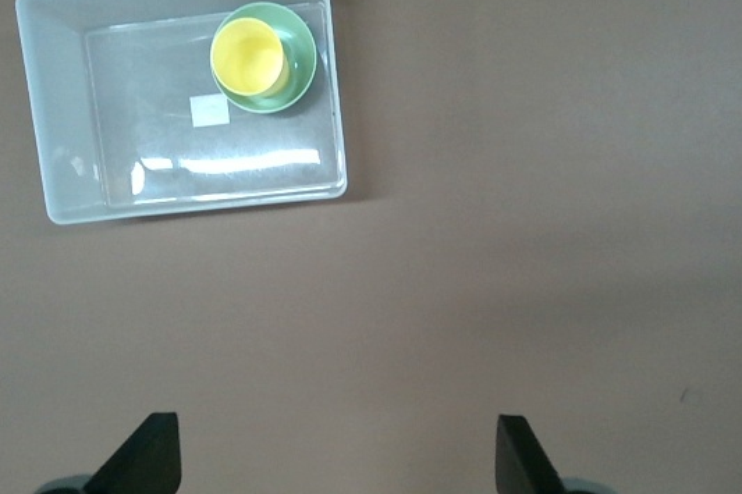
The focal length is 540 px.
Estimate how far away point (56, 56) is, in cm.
58.8
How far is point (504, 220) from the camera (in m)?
0.641
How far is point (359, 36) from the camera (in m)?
0.628
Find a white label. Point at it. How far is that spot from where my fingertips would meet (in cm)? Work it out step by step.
Where the fingertips would meet: at (338, 447), depth ≈ 16.4 cm
White label: at (209, 112), depth ≈ 64.2 cm
Ahead = object depth − fingertip depth = 64.2 − 16.4 = 47.8 cm
Right of the fingertips ≈ -18.3 cm
Down from the fingertips ≈ -22.0 cm
Distance = √(ahead² + right² + down²) = √(47.8² + (-18.3)² + (-22.0)²) = 55.7 cm
